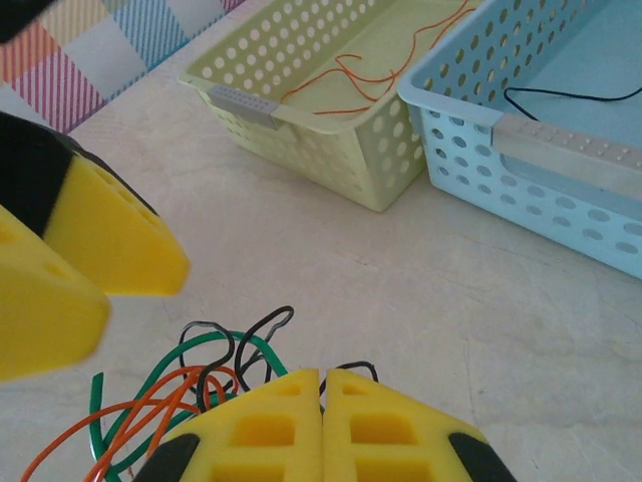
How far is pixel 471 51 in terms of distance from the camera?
0.237 meters

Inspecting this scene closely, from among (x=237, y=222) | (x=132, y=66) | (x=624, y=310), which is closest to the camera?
(x=624, y=310)

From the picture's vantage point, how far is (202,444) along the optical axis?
2.40 inches

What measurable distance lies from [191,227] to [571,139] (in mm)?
277

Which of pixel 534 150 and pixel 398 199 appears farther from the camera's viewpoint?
pixel 398 199

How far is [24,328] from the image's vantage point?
73mm

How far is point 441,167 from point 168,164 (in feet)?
0.949

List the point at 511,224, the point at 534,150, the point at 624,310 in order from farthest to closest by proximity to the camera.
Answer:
the point at 511,224 > the point at 624,310 > the point at 534,150

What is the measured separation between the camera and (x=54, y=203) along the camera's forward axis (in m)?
0.149

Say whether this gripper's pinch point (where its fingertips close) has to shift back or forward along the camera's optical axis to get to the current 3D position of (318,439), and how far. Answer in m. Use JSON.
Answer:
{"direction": "back", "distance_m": 0.031}

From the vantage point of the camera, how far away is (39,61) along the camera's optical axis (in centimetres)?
54.7

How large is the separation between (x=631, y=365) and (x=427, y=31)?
13.47 inches

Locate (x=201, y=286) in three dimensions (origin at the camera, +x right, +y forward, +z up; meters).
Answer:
(-0.085, 0.291, -0.033)

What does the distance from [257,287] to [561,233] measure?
186 millimetres

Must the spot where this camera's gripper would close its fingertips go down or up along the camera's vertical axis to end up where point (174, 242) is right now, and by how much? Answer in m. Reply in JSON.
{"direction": "up", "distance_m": 0.035}

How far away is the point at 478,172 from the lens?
21.8 centimetres

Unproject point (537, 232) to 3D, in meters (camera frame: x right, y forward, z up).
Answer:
(0.125, 0.221, 0.006)

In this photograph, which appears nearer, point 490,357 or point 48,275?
point 48,275

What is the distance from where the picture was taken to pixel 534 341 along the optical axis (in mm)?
193

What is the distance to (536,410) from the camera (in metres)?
0.176

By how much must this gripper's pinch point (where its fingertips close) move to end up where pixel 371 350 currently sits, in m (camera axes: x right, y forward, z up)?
(0.029, 0.125, -0.025)

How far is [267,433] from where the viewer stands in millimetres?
72

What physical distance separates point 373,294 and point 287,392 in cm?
16.4

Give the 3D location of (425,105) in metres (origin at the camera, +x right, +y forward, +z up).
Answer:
(0.054, 0.195, 0.068)

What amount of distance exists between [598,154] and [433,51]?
0.368ft

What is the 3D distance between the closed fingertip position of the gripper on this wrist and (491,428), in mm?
125

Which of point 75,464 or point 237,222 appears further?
point 237,222
